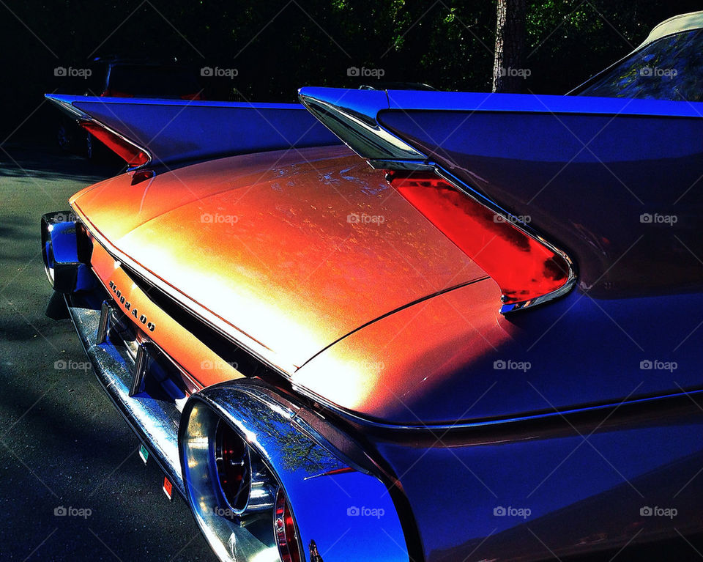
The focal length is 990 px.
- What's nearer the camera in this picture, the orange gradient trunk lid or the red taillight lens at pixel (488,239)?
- The red taillight lens is nearer the lens.
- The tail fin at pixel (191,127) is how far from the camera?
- The tail fin at pixel (191,127) sits about 10.6 ft away.
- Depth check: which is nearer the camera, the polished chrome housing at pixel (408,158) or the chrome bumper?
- The polished chrome housing is closer.
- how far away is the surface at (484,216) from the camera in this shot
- Estimated at 6.2 ft.
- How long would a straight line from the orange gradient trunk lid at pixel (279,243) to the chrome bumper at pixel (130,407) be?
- My estimate is 1.9 ft.
